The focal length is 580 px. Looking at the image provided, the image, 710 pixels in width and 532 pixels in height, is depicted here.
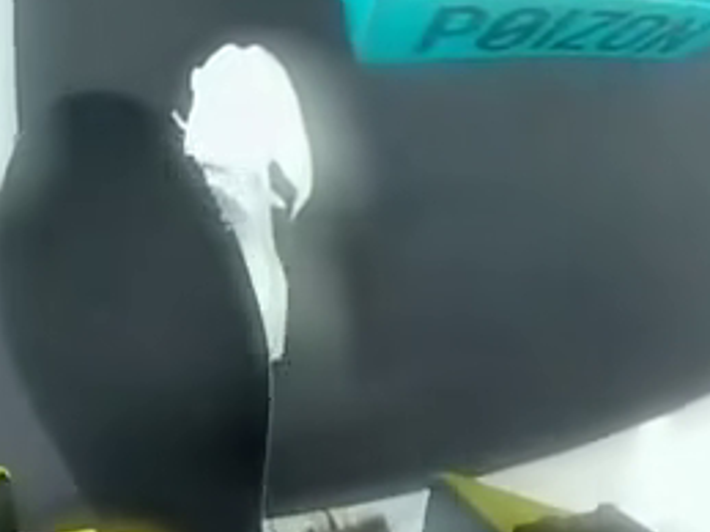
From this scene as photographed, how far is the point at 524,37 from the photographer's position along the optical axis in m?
0.490

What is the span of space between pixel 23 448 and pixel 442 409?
42.6 cm

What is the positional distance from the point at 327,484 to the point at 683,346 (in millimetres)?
426

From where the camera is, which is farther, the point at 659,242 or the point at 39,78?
the point at 659,242

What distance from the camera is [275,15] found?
1.716ft

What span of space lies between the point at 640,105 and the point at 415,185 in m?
0.286

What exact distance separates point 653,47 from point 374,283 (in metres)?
0.399

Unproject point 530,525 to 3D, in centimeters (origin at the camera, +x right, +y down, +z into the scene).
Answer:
(3.0, 4.0, 8.3)

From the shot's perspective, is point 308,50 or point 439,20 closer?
point 439,20

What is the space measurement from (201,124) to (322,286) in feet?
0.626

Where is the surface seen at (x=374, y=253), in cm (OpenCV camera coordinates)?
(1.8, -1.1, 53.7)

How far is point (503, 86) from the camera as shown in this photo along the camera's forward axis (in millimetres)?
552

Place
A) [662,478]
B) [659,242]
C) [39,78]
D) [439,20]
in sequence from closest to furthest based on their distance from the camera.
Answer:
[439,20] → [39,78] → [659,242] → [662,478]

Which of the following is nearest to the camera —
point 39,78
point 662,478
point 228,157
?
point 228,157

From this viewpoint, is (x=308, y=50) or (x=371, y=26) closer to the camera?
(x=371, y=26)

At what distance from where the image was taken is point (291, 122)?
489mm

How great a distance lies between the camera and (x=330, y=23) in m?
0.530

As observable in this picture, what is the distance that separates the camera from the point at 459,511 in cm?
9.8

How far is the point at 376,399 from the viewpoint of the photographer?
1.775 feet

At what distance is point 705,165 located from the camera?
0.585 metres

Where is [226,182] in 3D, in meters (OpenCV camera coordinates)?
(-0.083, -0.055, 0.369)

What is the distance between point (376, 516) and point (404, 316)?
838 millimetres

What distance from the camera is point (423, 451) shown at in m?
0.549
